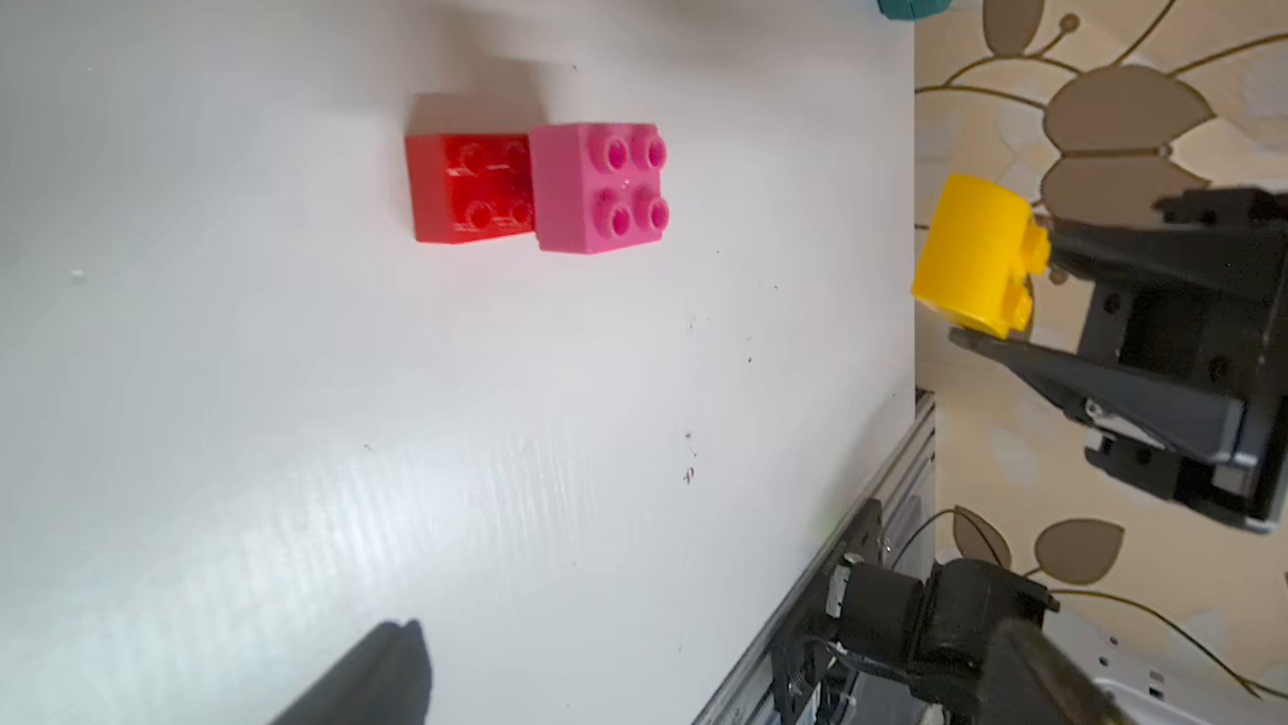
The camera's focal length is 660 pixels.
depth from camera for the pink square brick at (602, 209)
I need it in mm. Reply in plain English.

The pink square brick at (602, 209) is at a depth of 171 mm.

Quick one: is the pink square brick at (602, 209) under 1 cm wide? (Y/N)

N.

